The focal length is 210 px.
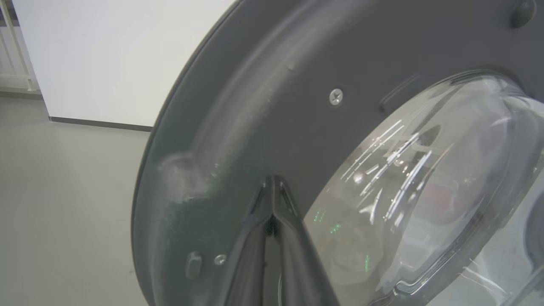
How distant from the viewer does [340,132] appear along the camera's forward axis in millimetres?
114

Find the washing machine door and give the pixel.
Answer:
(297, 63)
